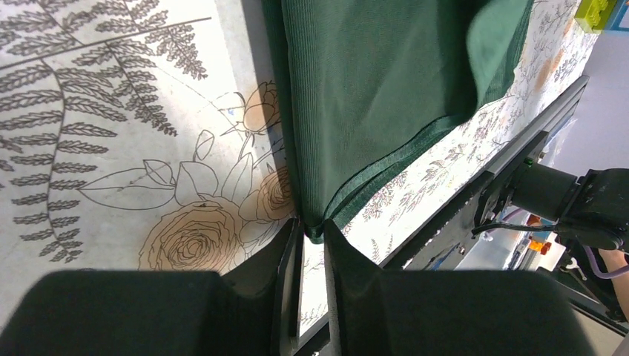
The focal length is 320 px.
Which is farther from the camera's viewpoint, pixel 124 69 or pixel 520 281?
pixel 124 69

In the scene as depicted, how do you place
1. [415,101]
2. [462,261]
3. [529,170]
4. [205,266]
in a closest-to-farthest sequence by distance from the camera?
1. [205,266]
2. [415,101]
3. [529,170]
4. [462,261]

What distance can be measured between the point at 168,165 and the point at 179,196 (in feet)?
0.04

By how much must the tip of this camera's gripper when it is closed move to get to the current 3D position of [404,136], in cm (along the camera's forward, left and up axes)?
(3.4, -5.3, 4.4)

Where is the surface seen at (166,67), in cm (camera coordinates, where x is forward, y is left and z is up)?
(8.6, 4.1, 3.1)

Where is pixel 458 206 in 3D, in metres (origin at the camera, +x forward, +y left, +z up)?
(0.330, -0.148, -0.026)

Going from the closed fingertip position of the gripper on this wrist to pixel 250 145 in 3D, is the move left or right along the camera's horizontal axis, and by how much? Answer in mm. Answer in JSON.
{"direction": "left", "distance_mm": 22}

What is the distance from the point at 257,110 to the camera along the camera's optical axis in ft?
0.37

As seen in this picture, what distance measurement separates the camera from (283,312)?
0.07 meters

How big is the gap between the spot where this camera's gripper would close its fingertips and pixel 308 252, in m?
0.03

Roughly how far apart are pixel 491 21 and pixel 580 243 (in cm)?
35.0

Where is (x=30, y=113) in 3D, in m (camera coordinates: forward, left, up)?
(0.071, 0.064, 0.015)

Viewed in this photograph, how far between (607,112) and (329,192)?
27.08 inches

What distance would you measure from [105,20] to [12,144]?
35 millimetres

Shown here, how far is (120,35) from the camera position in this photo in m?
0.08

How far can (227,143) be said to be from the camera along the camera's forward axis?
110 mm

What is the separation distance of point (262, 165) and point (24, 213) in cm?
7.0

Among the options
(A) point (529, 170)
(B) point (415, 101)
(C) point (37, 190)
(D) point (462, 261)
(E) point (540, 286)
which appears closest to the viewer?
(E) point (540, 286)

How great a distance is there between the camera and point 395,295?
33 millimetres

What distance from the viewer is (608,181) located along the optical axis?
0.35m

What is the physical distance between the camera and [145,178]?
0.10 metres

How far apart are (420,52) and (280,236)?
0.390ft

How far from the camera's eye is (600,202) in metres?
0.34

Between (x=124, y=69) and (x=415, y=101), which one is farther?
(x=415, y=101)

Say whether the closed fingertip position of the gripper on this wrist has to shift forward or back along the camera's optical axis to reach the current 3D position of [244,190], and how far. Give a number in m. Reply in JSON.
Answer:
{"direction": "back", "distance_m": 0.026}

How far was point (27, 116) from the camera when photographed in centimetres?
7.1

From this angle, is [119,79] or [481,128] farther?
[481,128]
